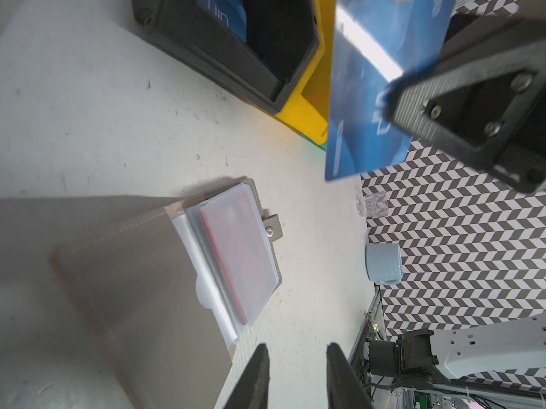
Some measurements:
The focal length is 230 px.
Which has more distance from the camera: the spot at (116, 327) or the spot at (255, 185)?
the spot at (255, 185)
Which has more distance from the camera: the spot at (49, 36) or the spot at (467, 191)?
the spot at (467, 191)
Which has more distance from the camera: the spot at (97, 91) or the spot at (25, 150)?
the spot at (97, 91)
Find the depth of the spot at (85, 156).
11.4 centimeters
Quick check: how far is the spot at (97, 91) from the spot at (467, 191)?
82.1 centimeters
